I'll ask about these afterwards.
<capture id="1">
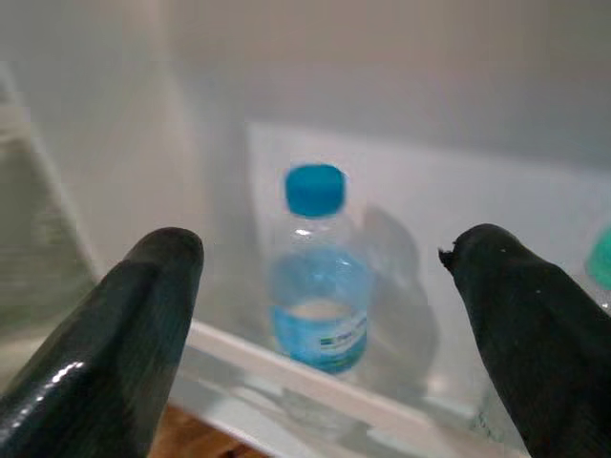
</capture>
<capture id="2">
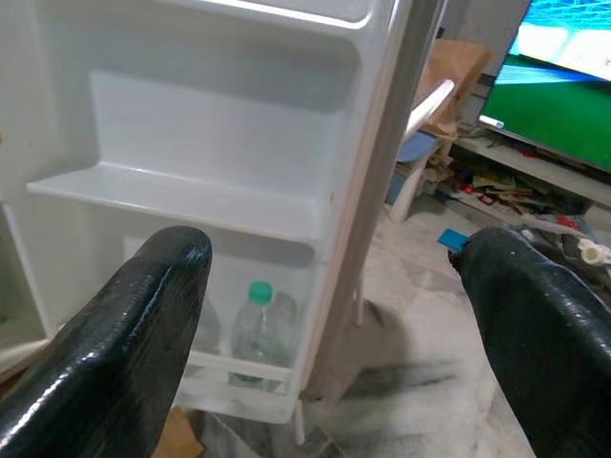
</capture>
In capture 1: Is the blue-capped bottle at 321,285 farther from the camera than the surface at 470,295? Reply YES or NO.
YES
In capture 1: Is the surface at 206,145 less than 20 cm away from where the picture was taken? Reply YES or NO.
NO
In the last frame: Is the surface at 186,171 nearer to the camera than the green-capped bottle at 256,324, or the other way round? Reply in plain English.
Pretty sure it's the surface at 186,171.
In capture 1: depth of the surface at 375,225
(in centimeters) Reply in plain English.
Approximately 24.2 cm.
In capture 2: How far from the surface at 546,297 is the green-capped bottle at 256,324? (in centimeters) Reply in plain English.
Roughly 48.2 cm.
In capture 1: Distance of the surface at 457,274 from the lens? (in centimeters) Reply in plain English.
Depth: 9.8 cm.
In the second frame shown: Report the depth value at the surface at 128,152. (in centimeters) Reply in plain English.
42.6 cm or so.
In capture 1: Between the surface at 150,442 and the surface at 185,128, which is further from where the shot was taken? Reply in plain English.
The surface at 185,128 lies farther out.
